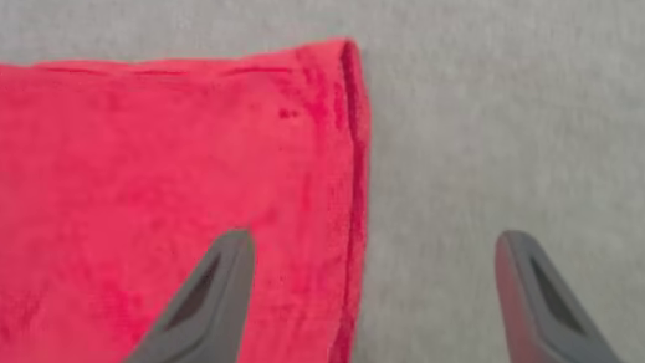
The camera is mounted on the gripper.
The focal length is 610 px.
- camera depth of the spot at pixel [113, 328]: 20.3 centimeters
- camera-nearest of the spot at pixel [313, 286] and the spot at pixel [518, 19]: The spot at pixel [313, 286]
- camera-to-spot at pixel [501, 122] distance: 23.0 centimeters
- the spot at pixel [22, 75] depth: 23.9 centimeters
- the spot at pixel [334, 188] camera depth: 22.1 centimeters
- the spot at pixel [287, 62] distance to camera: 24.0 centimeters
